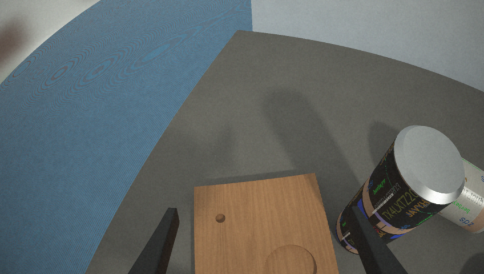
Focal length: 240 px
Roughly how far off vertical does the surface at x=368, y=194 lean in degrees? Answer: 0
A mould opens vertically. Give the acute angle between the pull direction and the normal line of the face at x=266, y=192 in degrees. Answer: 0
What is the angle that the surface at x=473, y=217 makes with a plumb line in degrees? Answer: 19
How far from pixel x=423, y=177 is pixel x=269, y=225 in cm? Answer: 14
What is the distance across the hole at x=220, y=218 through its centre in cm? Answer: 1
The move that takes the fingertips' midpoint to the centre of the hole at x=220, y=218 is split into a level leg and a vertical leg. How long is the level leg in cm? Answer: 5
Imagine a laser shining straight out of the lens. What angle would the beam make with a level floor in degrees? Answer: 52
